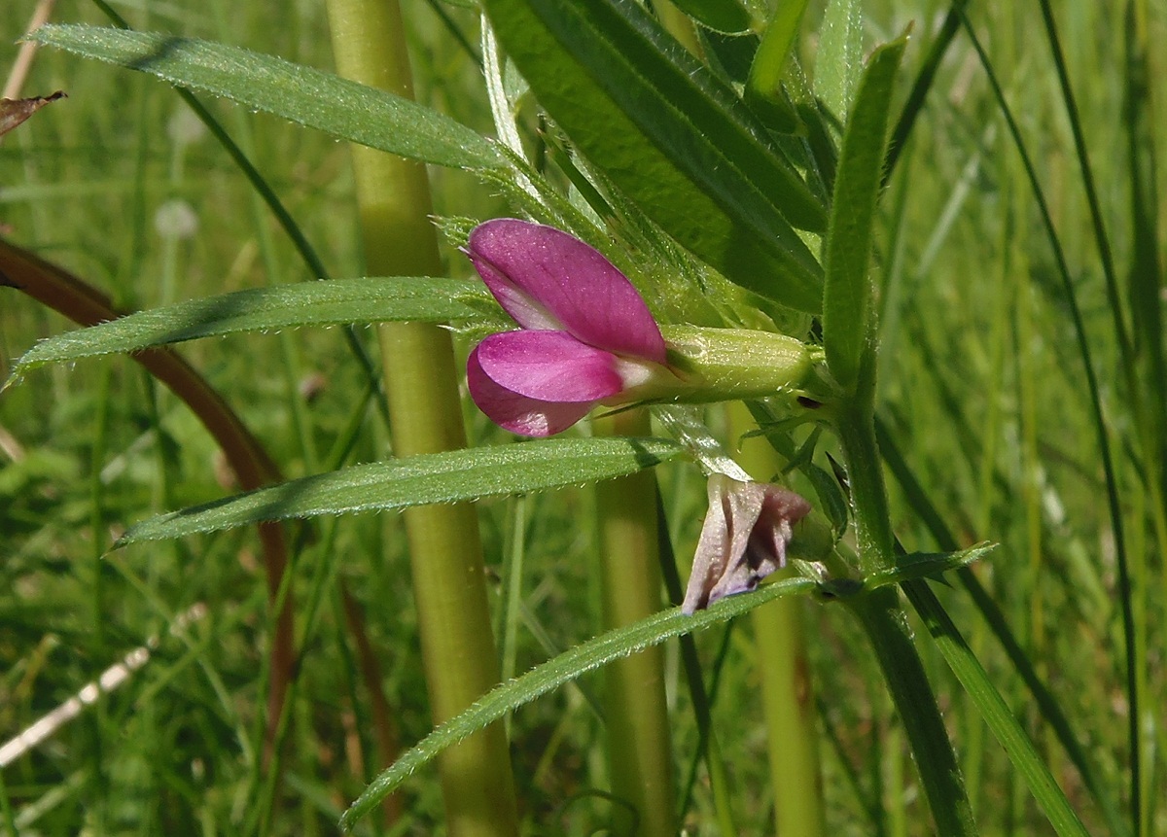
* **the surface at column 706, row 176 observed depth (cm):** 8
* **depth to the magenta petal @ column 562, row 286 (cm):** 8
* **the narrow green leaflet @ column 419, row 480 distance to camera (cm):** 9
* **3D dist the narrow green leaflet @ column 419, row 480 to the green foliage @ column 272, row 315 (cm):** 1
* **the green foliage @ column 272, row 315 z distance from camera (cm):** 9
